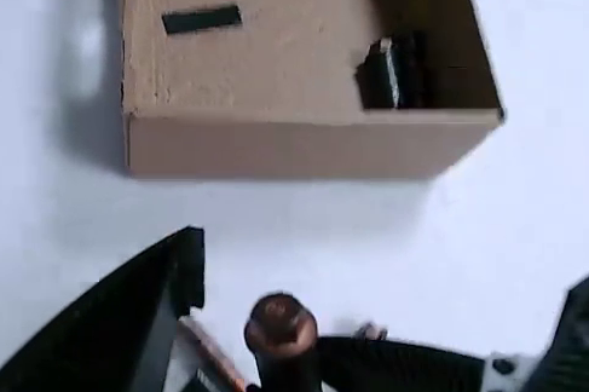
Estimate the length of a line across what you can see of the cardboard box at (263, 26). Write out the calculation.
Actual size ≈ 20.5 cm
Endpoints: (123, 26), (477, 26)
Size in pixels = 477 - 123 = 354 px
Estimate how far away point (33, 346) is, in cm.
9.0
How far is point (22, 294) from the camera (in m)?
0.27
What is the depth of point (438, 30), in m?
0.36
